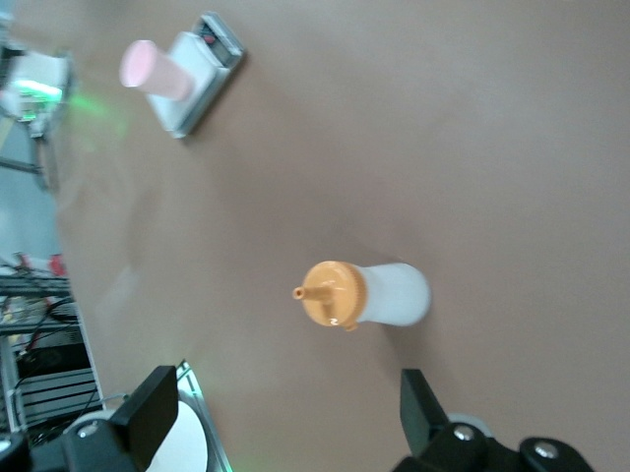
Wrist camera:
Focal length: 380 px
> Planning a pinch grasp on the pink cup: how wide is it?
Something like 6.8cm.
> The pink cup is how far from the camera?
Maybe 58.5cm.
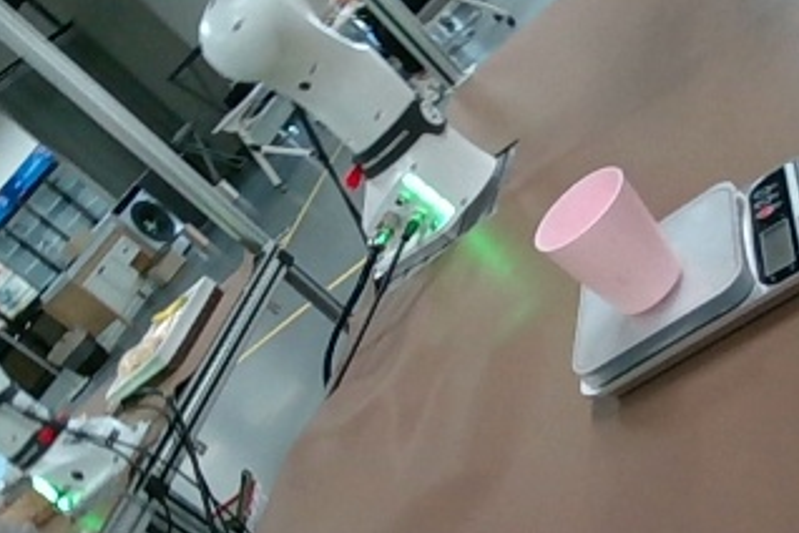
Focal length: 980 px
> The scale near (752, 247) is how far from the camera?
Maybe 66.6cm.
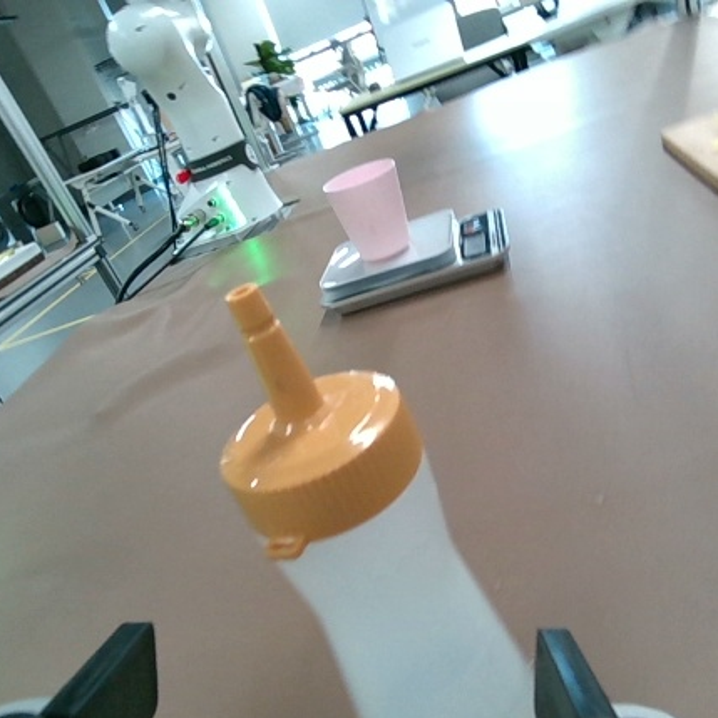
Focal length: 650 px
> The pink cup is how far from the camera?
Maybe 62.7cm.
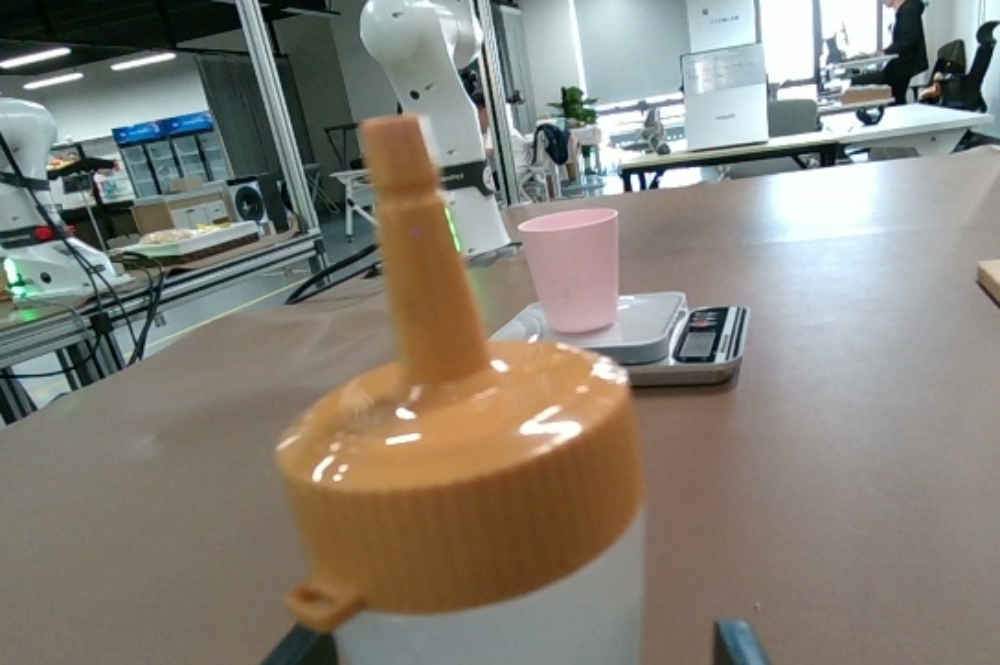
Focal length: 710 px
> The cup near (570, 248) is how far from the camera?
Maybe 51.4cm.
